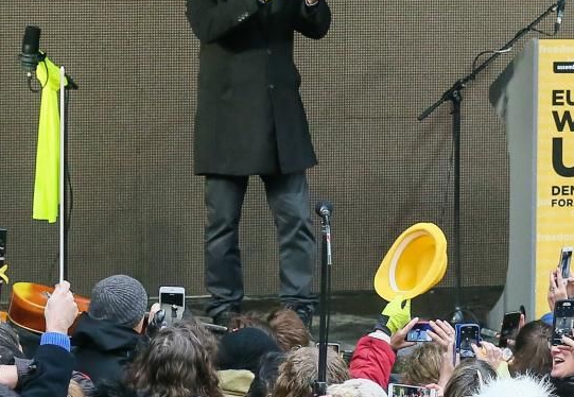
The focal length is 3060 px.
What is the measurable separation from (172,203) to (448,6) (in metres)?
1.78

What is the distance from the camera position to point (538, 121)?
1244 cm

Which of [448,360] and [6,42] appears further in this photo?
[6,42]

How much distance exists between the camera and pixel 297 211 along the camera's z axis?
1223 cm

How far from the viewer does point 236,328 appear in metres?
9.37

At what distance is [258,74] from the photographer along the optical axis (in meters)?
12.2

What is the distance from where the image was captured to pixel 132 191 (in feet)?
51.4

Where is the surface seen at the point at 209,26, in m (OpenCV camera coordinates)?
(-0.30, -0.67, 11.85)

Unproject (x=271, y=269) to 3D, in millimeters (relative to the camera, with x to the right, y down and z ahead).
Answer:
(-82, 365, 15855)

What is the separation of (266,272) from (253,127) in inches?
146

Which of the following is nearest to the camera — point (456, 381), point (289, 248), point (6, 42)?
point (456, 381)

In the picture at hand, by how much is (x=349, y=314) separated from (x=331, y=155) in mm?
1481

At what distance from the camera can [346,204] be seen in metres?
16.1

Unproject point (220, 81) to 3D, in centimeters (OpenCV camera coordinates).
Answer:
(-27, -47, 1226)

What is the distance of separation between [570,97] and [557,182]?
355 millimetres

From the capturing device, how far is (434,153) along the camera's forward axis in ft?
53.0

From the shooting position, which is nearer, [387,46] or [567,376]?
[567,376]

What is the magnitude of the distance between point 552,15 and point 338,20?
117cm

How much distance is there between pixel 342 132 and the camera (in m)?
16.0

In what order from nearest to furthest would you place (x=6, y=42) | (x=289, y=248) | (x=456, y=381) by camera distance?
1. (x=456, y=381)
2. (x=289, y=248)
3. (x=6, y=42)

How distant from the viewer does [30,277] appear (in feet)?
50.8

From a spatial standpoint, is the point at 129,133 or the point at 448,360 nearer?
the point at 448,360

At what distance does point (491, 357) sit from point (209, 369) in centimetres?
145
